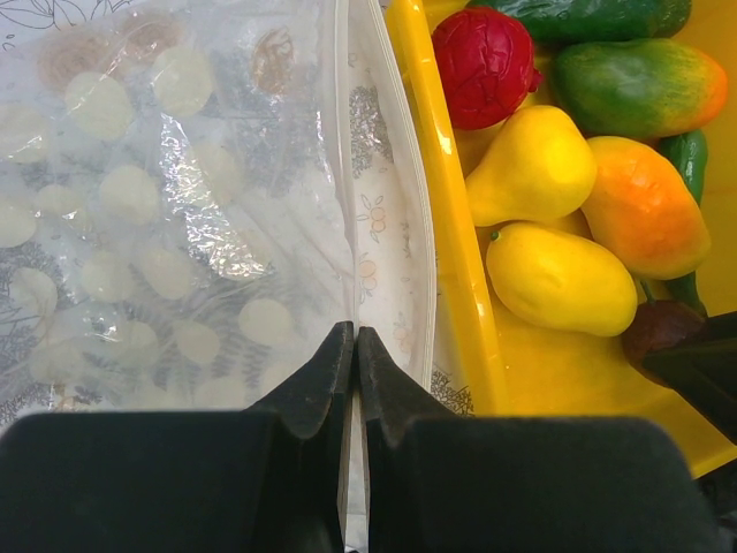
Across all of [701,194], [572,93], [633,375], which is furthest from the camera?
[633,375]

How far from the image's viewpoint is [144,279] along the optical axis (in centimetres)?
26.2

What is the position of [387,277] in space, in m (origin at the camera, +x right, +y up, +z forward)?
(0.019, 0.002, 0.303)

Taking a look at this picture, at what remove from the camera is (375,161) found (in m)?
0.292

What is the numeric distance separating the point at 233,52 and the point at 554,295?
0.240 meters

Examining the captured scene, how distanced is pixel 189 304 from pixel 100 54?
14.6 cm

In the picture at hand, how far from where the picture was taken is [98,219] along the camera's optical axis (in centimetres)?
25.2

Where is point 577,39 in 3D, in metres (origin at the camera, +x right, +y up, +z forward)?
(0.141, 0.156, 0.288)

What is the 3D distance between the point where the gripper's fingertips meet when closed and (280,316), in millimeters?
145

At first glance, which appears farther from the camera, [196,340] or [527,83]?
[196,340]

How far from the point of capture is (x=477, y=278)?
0.250 m

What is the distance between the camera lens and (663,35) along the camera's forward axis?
30.5 centimetres

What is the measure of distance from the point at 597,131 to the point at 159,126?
0.910 feet

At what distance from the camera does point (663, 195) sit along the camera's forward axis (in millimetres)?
288

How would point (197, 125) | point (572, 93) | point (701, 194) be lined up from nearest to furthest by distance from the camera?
1. point (197, 125)
2. point (572, 93)
3. point (701, 194)

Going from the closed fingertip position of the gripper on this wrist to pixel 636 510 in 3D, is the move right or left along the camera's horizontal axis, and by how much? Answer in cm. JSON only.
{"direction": "right", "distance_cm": 2.0}

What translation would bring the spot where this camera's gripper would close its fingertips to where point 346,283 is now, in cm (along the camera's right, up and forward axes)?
(-0.7, 1.6, 14.6)

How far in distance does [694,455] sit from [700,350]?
109 millimetres

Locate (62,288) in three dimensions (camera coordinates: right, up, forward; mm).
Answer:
(-167, -4, 251)

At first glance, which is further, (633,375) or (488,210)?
(633,375)

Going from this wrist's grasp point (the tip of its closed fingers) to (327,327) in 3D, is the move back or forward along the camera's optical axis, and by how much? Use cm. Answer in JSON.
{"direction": "forward", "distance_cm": 14.6}

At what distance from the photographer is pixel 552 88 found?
0.996 ft

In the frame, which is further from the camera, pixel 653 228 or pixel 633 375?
pixel 633 375

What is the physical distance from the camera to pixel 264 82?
26.8 cm

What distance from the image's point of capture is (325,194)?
0.285 m

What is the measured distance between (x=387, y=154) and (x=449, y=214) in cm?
7.3

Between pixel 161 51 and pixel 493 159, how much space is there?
19.9cm
